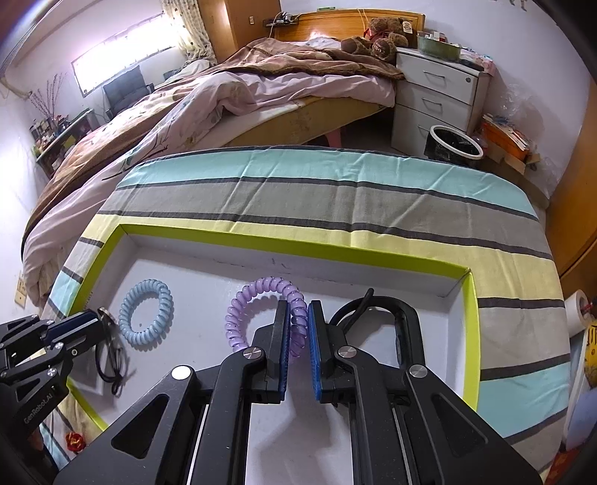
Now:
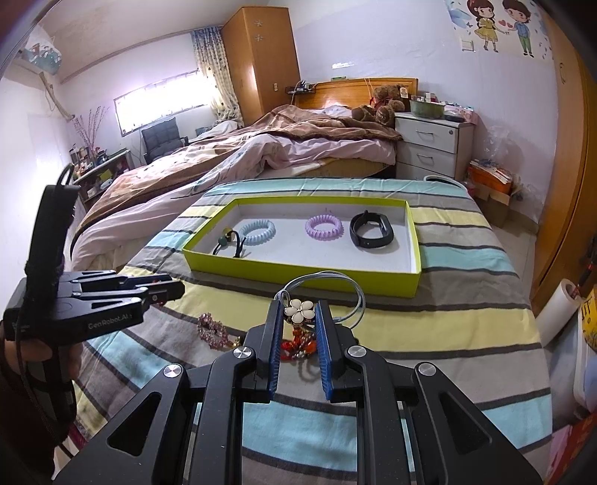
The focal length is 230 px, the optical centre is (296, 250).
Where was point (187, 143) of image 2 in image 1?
[152, 90]
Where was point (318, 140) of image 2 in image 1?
[296, 75]
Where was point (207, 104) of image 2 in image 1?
[175, 45]
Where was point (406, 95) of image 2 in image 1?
[409, 30]
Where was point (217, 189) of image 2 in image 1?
[132, 175]
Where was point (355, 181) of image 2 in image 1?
[347, 158]
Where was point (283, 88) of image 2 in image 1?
[260, 21]
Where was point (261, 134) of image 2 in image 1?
[219, 73]
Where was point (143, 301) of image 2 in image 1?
moved
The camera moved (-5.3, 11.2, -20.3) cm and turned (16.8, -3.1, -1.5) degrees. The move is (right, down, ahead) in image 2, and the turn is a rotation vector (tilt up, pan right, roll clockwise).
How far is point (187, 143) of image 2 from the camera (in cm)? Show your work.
Same point in image 1: (152, 90)
Lens distortion: too large to triangulate
Estimated depth: about 218.7 cm
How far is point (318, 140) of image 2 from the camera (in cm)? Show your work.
Same point in image 1: (296, 75)
Lens distortion: too large to triangulate
Estimated depth: about 103.9 cm
